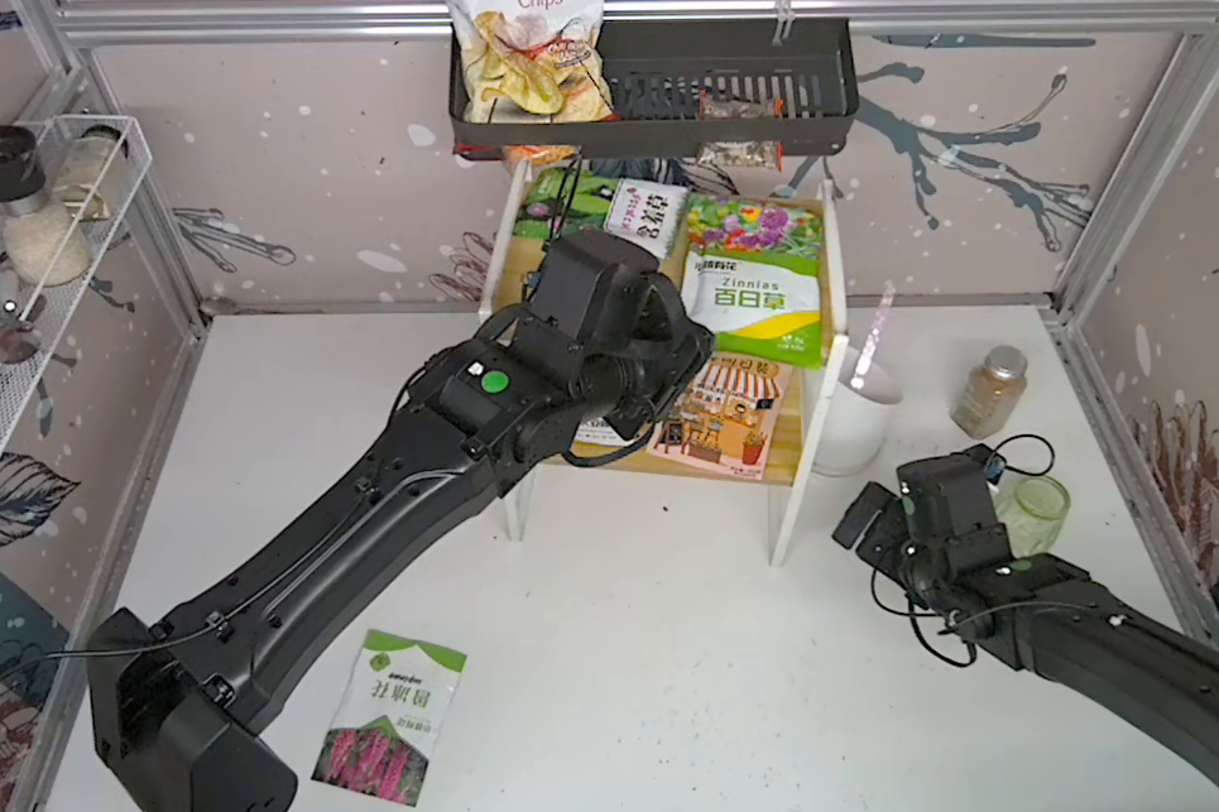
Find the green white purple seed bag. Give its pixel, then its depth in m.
(398, 697), 0.888 m
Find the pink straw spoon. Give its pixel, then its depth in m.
(870, 347), 1.034 m
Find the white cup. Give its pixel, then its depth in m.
(862, 398), 0.922 m
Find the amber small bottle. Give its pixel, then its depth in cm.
(983, 403), 105.1 cm
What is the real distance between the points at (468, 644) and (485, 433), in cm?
48.4
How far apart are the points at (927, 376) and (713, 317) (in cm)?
52.7
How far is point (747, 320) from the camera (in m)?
0.75
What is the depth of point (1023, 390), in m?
1.05
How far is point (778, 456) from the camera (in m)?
0.88
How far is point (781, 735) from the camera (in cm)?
87.2
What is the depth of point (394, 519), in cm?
48.1
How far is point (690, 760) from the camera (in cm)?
85.6
